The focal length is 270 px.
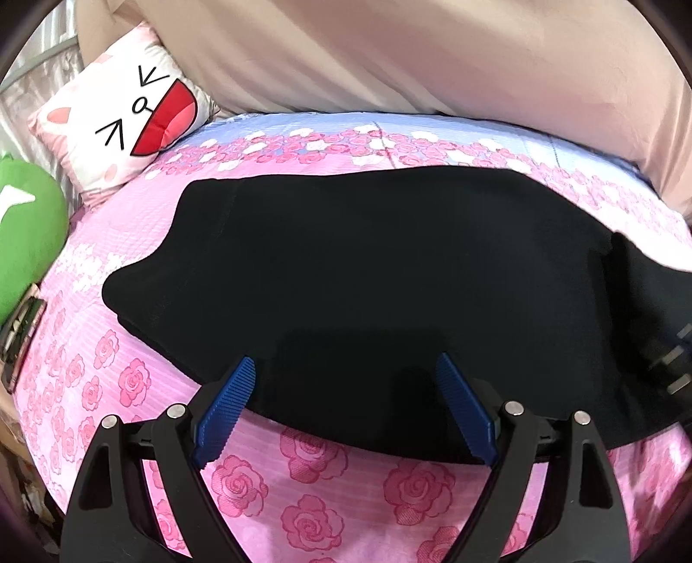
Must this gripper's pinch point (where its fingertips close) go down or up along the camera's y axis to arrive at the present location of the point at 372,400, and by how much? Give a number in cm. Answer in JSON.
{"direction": "down", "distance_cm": 2.0}

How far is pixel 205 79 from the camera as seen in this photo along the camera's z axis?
37.3 cm

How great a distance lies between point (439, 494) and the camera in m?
0.092

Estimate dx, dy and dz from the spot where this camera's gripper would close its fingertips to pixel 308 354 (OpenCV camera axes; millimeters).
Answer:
(-18, 1, 0)

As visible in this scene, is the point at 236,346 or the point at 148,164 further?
the point at 148,164

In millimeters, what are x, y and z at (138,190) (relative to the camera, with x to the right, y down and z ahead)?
(-358, -160, 335)

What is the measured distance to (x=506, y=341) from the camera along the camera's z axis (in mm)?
120

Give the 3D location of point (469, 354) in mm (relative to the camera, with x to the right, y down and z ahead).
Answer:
(62, 36, 119)

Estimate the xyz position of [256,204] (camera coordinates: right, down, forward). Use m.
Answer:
(-0.068, -0.061, 0.192)

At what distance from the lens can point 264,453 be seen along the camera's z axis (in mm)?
111

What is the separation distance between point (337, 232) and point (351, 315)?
0.192 ft

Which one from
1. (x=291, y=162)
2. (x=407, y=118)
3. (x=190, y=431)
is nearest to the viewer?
(x=190, y=431)

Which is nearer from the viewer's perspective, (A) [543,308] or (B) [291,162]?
(A) [543,308]

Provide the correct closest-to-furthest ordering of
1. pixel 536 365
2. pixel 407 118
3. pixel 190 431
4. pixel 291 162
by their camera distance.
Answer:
1. pixel 190 431
2. pixel 536 365
3. pixel 291 162
4. pixel 407 118

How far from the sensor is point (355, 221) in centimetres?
17.4

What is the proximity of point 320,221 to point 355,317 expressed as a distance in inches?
2.91

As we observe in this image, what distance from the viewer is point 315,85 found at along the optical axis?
0.365 m

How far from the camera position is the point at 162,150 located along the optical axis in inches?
17.50

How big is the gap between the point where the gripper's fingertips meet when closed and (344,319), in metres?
0.018

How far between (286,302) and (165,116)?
52.6 centimetres

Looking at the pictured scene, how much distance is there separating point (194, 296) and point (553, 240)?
25.3cm

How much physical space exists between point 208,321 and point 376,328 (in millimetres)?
100

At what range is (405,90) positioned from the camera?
339mm

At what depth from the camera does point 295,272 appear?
15.7cm

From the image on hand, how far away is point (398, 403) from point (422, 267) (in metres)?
0.076

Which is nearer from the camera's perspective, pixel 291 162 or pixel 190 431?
pixel 190 431

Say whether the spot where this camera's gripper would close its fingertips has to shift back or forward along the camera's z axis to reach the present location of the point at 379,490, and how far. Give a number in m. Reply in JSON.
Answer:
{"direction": "back", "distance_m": 0.033}
